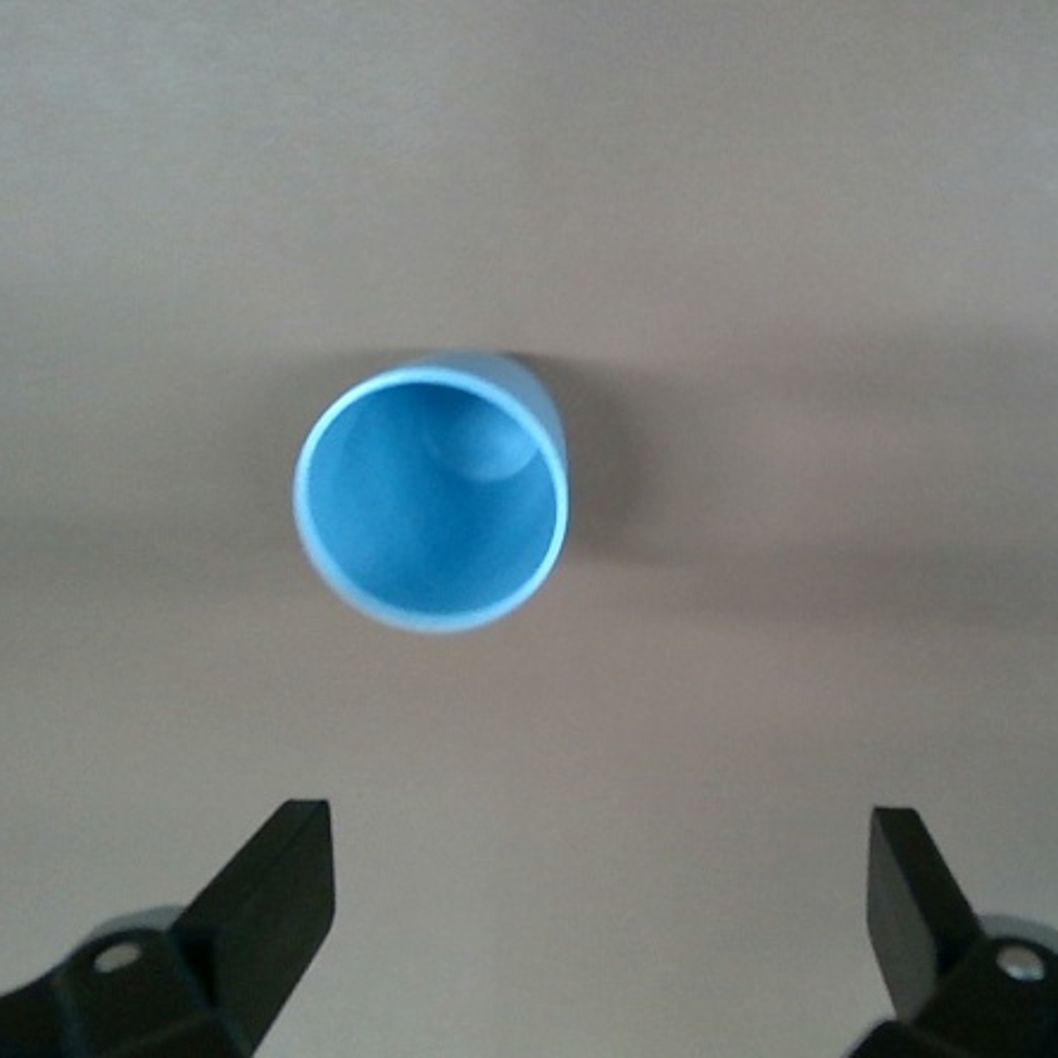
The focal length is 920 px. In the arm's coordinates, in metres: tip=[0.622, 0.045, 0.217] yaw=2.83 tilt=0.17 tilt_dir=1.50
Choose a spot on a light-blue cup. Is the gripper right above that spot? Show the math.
Light-blue cup: at (433, 474)
Where the gripper would land: (614, 486)
Gap right in the picture ≈ -0.070 m
Gap up in the picture ≈ 0.010 m
Picture right, in the arm's axes = (cos(yaw), sin(yaw)) = (cos(2.83), sin(2.83)) = (-0.952, 0.307)
Picture up, in the arm's axes = (-sin(yaw), cos(yaw)) = (-0.307, -0.952)
Move = gap right * picture right + gap up * picture up = -0.070 * (-0.952, 0.307) + 0.010 * (-0.307, -0.952) = (0.064, -0.031) m
Goal = tip + move = (0.622, 0.045) + (0.064, -0.031) = (0.686, 0.014) m
Length of the move = sqrt(0.064^2 + (-0.031)^2) = 0.071 m
Lined up (within 0.02 m)? 0.071 >= 0.02, so no
